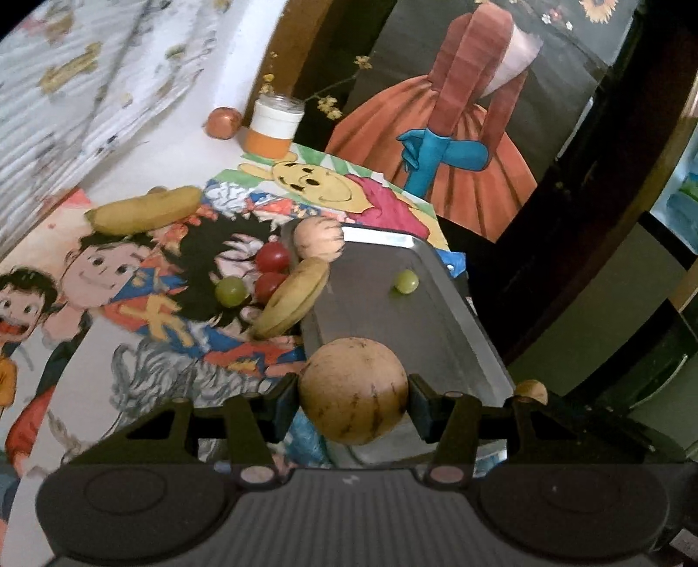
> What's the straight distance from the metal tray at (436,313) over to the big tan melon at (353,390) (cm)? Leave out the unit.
24.8
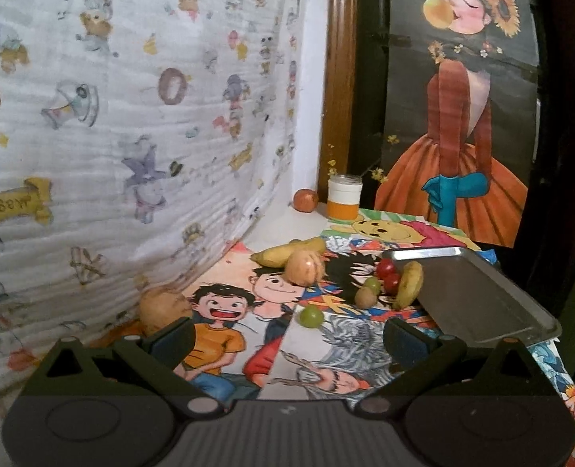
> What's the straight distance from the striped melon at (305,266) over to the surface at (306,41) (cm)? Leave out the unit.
65.5
